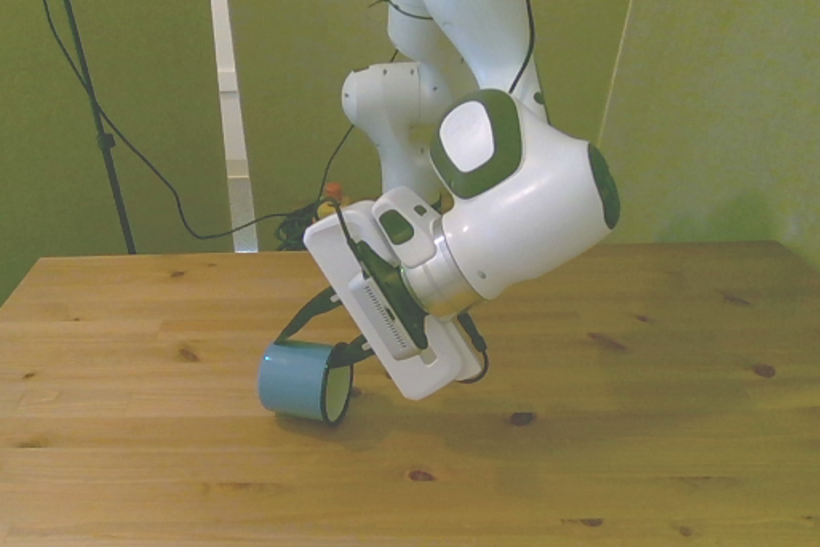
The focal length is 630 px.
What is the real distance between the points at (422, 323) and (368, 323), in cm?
5.3
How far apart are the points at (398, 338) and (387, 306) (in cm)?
3.3
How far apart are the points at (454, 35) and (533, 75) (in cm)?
9.3
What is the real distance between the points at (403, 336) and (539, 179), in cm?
18.7
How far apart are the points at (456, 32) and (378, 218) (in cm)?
26.1
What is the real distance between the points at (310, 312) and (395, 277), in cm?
10.4
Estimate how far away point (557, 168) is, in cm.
48.6
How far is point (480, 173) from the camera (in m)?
0.516
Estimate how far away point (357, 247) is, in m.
0.582
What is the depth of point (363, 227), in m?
0.565
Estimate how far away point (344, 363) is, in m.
0.633
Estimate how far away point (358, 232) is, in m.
0.574
